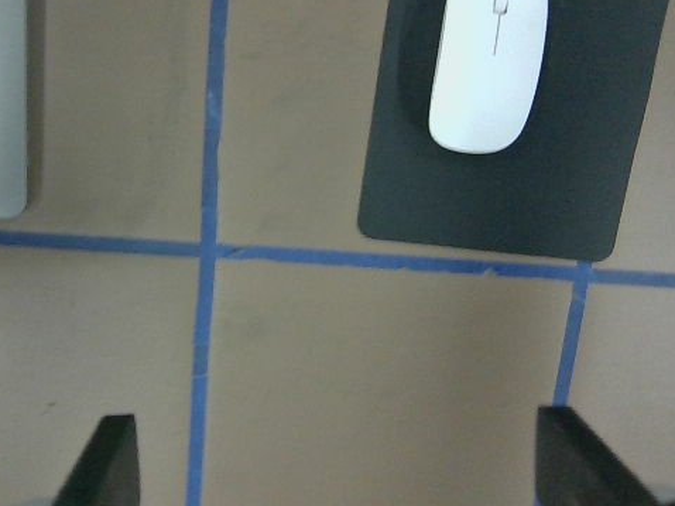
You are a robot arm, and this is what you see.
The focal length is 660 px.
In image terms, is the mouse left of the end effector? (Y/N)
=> N.
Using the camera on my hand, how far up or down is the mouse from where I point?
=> 13.3 cm up.
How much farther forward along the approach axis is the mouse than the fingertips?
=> 21.6 cm.
